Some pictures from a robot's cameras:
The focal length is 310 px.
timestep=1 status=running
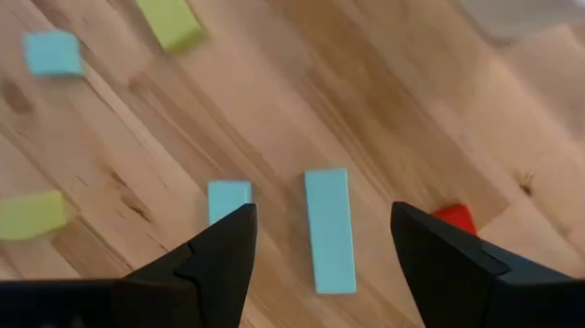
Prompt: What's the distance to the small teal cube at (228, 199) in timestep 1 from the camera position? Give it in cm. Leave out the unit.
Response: 22.4

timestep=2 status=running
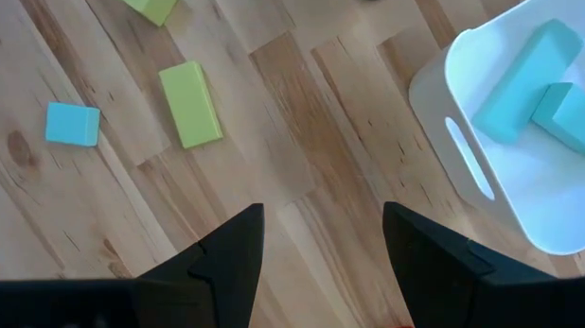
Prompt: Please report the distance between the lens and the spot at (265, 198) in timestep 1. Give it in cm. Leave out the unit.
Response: 23.7

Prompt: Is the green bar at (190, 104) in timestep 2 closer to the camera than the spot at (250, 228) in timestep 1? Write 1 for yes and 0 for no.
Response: 0

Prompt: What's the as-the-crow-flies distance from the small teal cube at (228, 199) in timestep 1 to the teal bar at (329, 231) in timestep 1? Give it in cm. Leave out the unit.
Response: 7.6

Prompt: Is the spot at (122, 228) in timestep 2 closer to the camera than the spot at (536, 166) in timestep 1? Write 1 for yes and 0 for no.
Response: 0

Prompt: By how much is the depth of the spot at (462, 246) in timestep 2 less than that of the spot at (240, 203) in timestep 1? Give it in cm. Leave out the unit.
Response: 15.3

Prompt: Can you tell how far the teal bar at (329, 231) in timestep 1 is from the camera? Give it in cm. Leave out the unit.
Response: 22.0

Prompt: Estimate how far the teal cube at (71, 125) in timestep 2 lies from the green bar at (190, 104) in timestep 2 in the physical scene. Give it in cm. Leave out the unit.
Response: 9.3

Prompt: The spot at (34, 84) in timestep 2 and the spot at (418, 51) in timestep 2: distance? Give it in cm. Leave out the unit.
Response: 30.7

